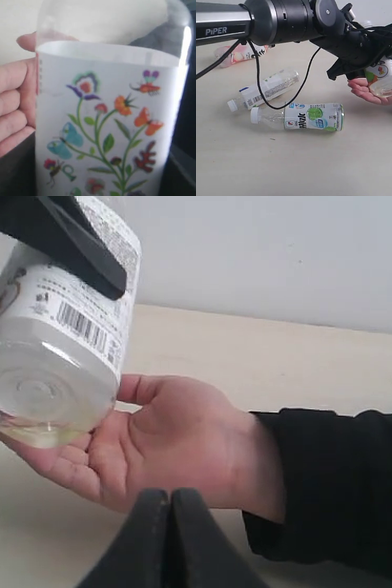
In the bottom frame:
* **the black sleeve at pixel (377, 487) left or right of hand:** right
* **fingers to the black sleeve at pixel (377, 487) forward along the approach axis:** 12.6 cm
